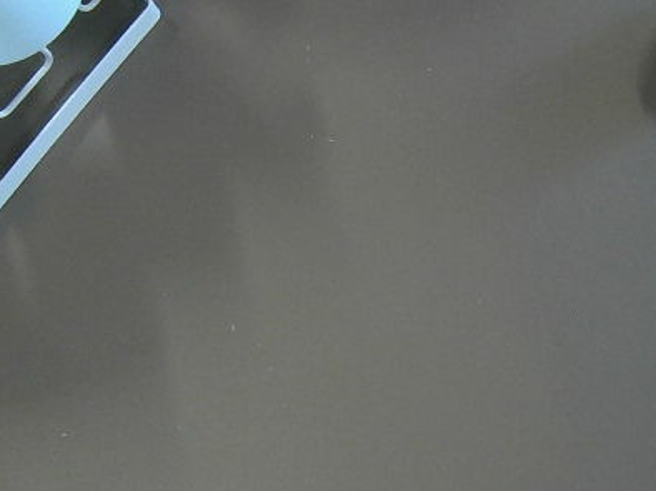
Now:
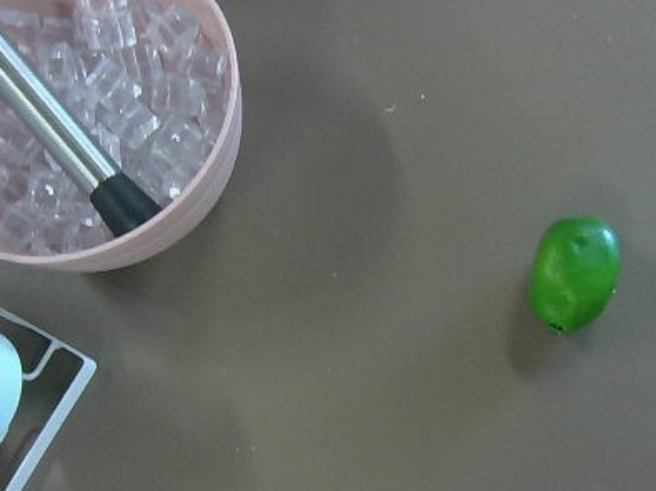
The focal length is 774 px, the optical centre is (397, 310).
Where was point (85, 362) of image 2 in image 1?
[148, 6]
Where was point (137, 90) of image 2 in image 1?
out of view
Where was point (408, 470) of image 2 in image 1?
[500, 194]
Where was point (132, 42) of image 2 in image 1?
out of view
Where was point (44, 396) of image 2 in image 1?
[95, 39]
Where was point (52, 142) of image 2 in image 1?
out of view
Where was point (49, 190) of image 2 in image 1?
out of view
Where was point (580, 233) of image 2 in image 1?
out of view
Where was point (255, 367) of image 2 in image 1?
[345, 48]
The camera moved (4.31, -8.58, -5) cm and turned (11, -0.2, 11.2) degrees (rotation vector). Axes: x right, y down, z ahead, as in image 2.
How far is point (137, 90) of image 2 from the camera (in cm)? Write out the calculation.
Match in image 1: out of view, so can't triangulate
Estimated depth ≈ 46.6 cm
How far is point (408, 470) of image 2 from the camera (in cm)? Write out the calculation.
Match in image 1: (500, 194)
Lens distortion: small
Corrected for the turn = (500, 194) rotated by (-11, 0.2, -11.2) degrees = (492, 325)
Disparity in y = 325 - 470 = -145 px
Pixels from centre = 325 - 310 = 15 px
Depth = (focal length · move down - pixels from centre · move ahead) / disparity = (774 · (-8.58) - 15 · (-5)) / (-145) = (-6640.92 - (-75)) / (-145) = -6565.92 / (-145) = 45.3 cm
